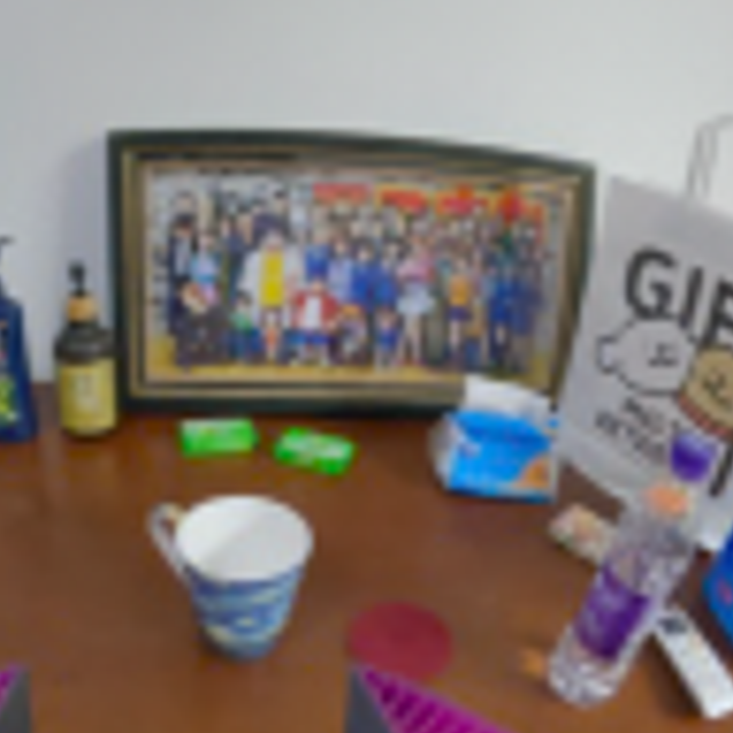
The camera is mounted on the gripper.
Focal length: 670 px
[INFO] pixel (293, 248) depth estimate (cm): 78
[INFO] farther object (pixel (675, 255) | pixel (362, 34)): pixel (362, 34)
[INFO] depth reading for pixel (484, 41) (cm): 78
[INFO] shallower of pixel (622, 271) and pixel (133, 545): pixel (133, 545)
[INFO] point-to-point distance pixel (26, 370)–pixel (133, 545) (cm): 26
